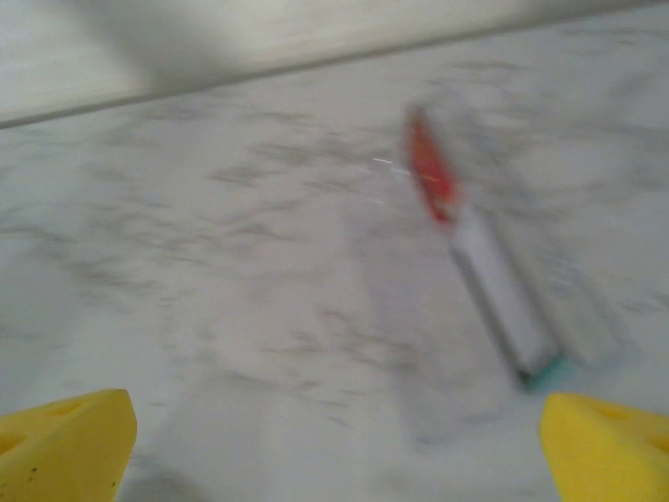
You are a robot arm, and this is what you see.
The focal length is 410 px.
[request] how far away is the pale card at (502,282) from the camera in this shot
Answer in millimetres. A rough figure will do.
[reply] 209 mm.
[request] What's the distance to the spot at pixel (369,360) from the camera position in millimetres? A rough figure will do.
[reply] 293 mm, roughly.
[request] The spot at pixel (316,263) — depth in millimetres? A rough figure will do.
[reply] 350 mm or so.
